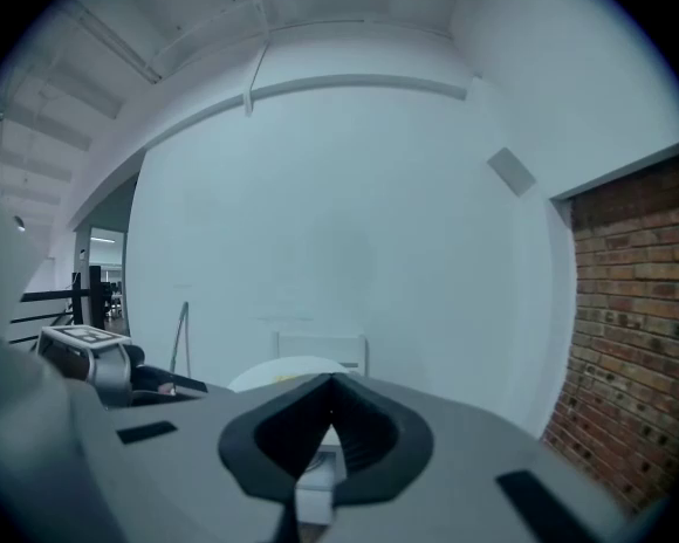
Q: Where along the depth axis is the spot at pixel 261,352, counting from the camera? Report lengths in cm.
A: About 66.2 cm
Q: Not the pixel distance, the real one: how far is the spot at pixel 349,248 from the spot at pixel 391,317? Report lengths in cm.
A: About 30.5 cm
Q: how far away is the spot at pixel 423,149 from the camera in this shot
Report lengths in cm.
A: About 66.7 cm
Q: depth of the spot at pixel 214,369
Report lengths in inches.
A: About 26.6 in
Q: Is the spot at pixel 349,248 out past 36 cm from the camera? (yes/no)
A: Yes
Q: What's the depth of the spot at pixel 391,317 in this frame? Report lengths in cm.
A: About 63.7 cm
